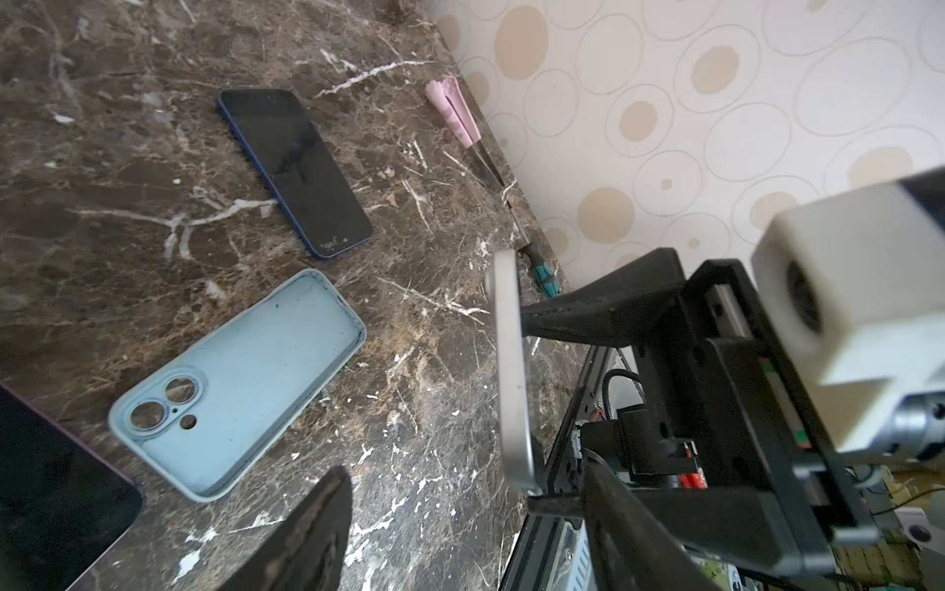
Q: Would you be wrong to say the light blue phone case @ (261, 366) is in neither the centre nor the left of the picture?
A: Yes.
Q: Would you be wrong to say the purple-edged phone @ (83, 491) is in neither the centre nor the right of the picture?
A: No.
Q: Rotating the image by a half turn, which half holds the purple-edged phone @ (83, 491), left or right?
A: Right.
